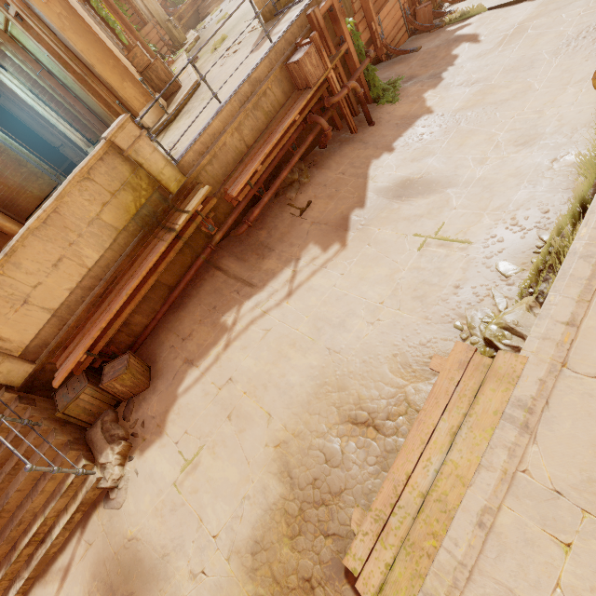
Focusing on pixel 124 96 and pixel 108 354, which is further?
pixel 124 96

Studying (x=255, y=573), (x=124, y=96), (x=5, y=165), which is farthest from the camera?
(x=5, y=165)

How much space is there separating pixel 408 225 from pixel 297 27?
5.79 metres

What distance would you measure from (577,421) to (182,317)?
6538mm

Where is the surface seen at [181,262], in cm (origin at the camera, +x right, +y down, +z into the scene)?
(-274, -84, 698)

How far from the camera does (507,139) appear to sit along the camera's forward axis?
6.38 meters

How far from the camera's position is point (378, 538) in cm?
310

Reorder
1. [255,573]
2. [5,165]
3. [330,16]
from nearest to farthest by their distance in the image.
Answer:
1. [255,573]
2. [330,16]
3. [5,165]

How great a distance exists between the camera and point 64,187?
525 centimetres

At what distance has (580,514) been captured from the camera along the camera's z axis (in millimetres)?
2428

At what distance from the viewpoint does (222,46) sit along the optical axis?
10906 millimetres

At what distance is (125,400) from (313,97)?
841 cm

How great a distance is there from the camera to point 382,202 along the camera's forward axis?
6773 mm

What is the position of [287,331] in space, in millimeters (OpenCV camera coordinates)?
(-200, 618, 5570)

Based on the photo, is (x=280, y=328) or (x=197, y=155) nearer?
(x=280, y=328)

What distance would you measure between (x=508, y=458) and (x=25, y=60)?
15.0 m

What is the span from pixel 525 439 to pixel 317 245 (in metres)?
4.99

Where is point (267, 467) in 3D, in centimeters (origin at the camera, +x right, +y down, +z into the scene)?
(-43, 242, 427)

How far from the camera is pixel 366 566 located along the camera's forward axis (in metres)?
3.01

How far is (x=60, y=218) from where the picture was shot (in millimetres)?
5379

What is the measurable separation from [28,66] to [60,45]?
308cm

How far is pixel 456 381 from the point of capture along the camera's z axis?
342 cm

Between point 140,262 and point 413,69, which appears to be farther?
point 413,69
